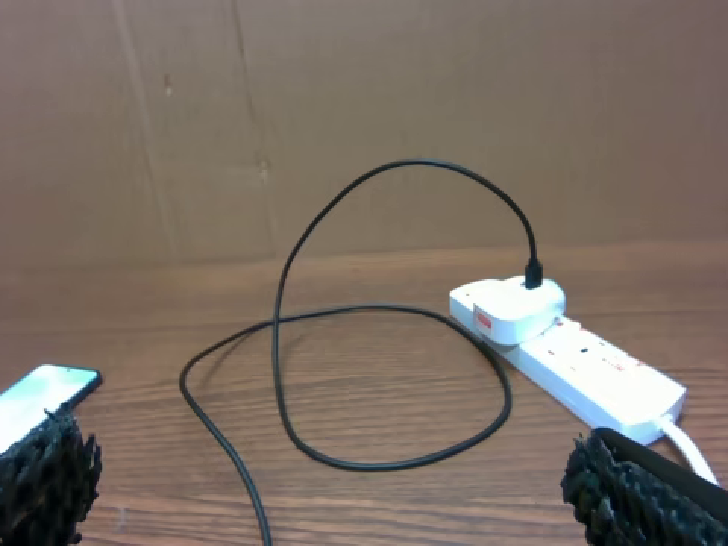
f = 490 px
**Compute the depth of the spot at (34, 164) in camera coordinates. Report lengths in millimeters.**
Somewhere near 625mm.

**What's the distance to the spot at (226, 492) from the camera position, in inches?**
Looks like 12.4in.

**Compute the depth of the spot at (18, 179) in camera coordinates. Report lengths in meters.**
It's roughly 0.636m from the lens.

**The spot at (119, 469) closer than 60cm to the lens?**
Yes

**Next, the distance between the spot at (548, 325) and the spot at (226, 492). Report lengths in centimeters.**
Just about 26.8cm.

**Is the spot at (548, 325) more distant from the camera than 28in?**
No

